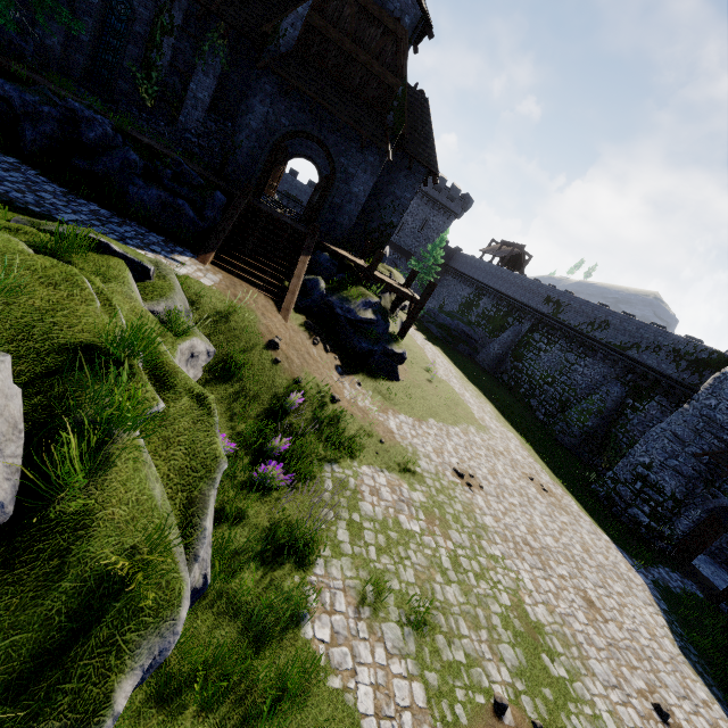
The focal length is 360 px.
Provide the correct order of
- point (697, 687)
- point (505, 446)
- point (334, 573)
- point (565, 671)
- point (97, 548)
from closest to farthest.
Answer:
point (97, 548)
point (334, 573)
point (565, 671)
point (697, 687)
point (505, 446)

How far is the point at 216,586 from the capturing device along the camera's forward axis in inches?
209

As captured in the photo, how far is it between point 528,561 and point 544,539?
206cm

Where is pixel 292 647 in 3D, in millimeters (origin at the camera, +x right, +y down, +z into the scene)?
(-1023, 4084, 5238)

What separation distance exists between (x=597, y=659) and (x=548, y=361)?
28018 mm

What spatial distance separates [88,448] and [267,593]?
11.6 ft

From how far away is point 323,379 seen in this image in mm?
11742

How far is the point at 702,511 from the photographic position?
17250 millimetres

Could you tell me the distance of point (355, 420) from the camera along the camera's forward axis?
12.1 meters

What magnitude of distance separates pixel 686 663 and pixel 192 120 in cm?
2776

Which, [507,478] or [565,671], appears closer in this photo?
[565,671]

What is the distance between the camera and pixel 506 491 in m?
13.8

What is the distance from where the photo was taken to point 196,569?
4.69m

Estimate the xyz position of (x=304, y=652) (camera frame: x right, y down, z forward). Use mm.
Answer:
(-864, 4171, 5266)

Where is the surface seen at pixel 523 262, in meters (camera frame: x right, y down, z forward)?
(20.55, -13.09, 46.81)

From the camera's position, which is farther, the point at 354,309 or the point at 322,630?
the point at 354,309

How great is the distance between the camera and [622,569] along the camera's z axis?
13594 millimetres

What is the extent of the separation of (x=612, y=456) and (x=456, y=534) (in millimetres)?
20826

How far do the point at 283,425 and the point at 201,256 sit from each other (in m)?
6.36

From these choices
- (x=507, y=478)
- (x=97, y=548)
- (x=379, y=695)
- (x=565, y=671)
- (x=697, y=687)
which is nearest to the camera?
(x=97, y=548)

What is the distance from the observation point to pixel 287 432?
9.39m

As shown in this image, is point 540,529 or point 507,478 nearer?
point 540,529

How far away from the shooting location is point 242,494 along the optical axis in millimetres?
7145
